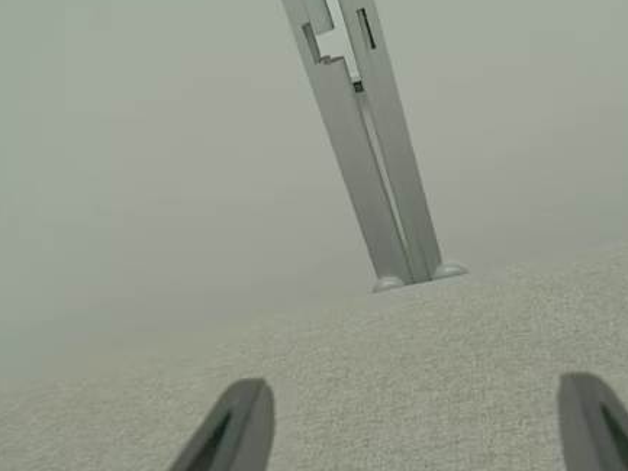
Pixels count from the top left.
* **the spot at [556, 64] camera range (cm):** 65.5
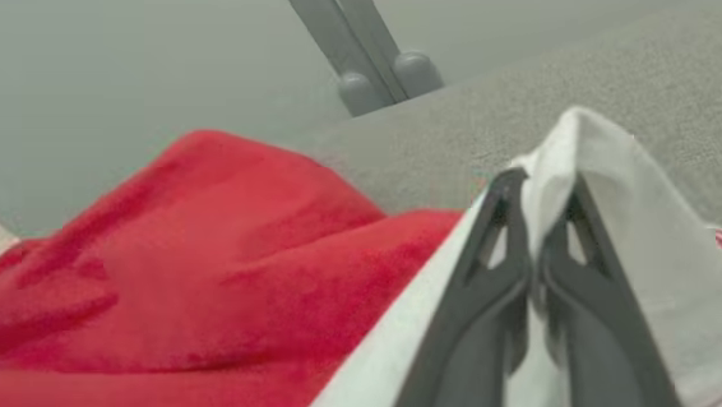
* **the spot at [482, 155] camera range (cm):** 31.0
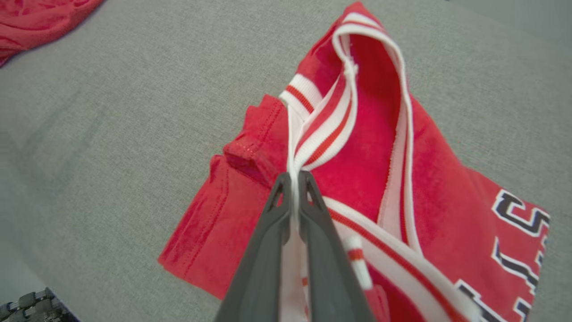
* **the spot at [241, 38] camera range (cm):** 22.7
